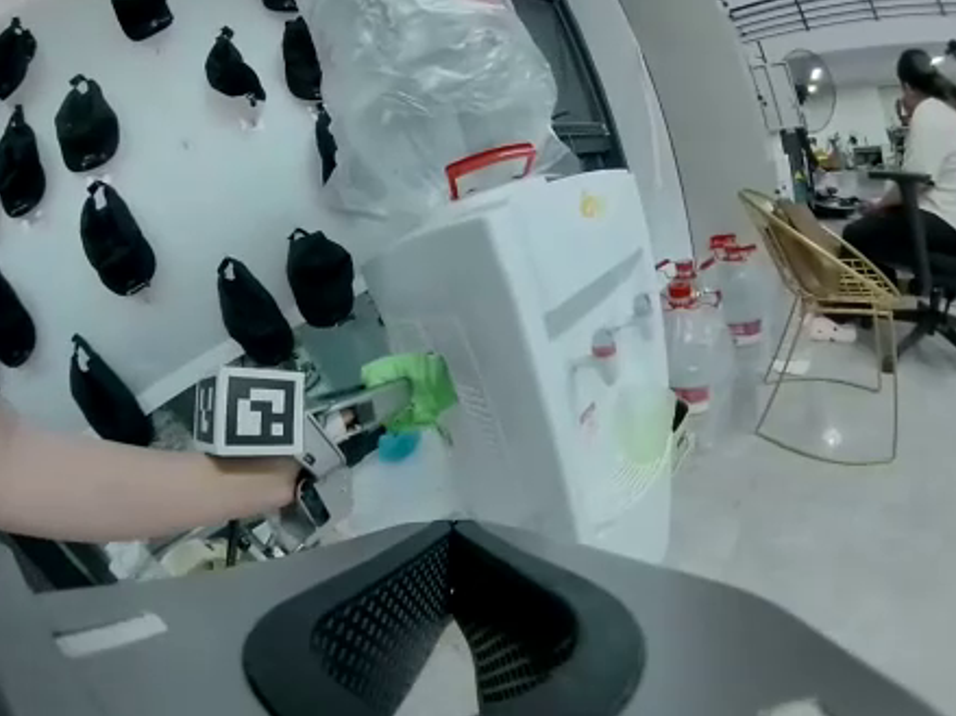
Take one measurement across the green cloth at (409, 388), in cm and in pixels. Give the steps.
Actual size ≈ 8.7 cm
Edges: (398, 354), (422, 428)
Apparent size = √((422 − 398)² + (428 − 354)²) = 78 px
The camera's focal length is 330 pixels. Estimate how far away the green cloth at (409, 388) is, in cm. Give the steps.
Distance = focal length × actual size ÷ apparent size = 330 × 8.7 ÷ 78 = 36.8 cm
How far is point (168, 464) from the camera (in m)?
0.198
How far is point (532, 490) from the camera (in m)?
0.391
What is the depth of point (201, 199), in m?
0.608
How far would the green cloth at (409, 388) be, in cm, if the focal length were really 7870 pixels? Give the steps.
Distance = focal length × actual size ÷ apparent size = 7870 × 8.7 ÷ 78 = 877.8 cm
